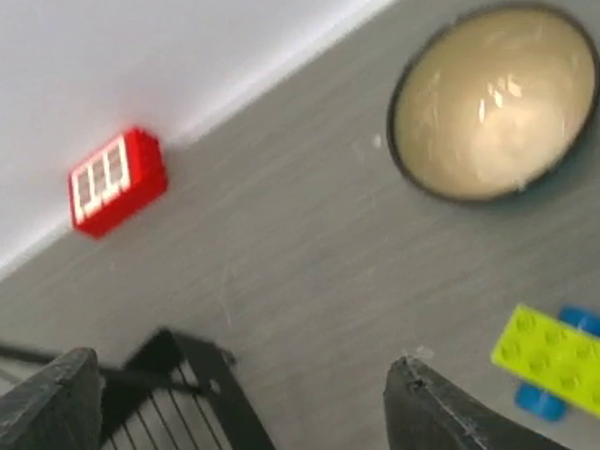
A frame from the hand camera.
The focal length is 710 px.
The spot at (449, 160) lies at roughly 46.5 centimeters from the camera.
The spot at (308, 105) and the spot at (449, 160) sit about 15.6 centimeters from each other.
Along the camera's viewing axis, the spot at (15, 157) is 64.8 centimeters out.
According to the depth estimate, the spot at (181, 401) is 54.6 centimeters from the camera.
